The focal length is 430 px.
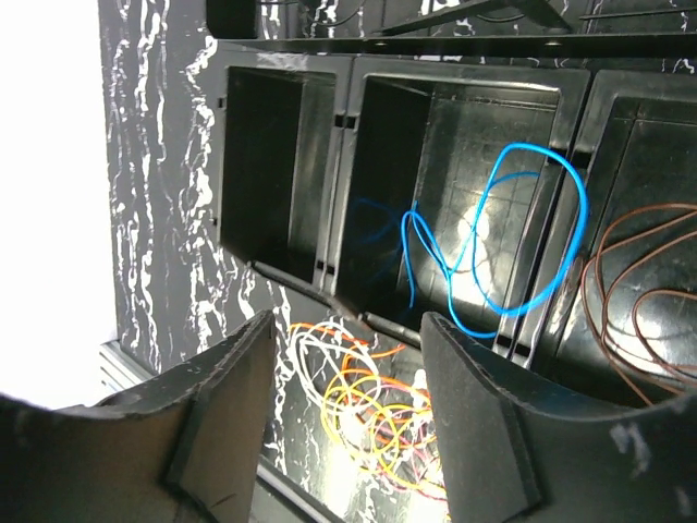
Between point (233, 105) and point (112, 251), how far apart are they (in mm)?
442

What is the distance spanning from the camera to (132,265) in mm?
608

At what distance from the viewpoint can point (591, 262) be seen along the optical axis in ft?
0.786

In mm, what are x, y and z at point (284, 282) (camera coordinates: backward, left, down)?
(-354, 56, 14)

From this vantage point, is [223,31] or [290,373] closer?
[223,31]

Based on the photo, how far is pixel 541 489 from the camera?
0.061m

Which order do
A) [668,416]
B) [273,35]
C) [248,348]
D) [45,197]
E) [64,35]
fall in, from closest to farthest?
[668,416] < [248,348] < [273,35] < [64,35] < [45,197]

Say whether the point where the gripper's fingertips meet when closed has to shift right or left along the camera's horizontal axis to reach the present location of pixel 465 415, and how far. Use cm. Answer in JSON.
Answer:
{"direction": "right", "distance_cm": 2.7}

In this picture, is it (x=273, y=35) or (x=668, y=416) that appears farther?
(x=273, y=35)

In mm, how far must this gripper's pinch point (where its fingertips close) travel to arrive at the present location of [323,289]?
125

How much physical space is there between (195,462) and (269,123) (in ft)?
0.992

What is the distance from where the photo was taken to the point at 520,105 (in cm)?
25.1

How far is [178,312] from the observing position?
0.551 metres

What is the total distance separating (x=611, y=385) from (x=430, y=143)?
0.188 m

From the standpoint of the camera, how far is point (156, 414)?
64 mm

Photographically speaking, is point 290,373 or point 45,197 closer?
point 290,373

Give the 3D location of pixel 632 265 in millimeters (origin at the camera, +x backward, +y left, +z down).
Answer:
(-230, -152, 0)

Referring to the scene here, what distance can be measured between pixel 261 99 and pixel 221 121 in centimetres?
3.8

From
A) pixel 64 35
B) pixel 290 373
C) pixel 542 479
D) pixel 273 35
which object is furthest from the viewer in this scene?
pixel 64 35

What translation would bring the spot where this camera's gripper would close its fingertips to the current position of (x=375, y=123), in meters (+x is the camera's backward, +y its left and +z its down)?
(-0.096, -0.015, -0.101)

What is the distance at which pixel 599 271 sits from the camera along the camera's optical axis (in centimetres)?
23.9

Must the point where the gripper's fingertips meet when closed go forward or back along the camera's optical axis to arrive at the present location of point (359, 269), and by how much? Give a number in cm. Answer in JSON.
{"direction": "forward", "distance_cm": 13.4}

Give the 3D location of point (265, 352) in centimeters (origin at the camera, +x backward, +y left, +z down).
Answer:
(-13.1, 2.7, 2.7)

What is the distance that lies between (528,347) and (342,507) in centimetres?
31.8

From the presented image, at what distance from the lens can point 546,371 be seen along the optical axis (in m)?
0.251

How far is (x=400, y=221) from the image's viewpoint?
308mm

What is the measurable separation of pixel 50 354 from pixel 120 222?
0.872 feet
